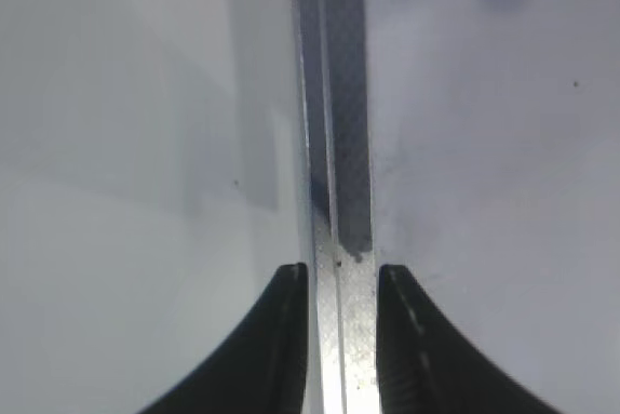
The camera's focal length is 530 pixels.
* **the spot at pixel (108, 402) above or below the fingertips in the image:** below
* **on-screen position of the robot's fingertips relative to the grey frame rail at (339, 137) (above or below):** below
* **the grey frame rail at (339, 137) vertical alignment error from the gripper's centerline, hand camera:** up by 2.9 centimeters
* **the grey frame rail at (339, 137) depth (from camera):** 14.0 centimeters
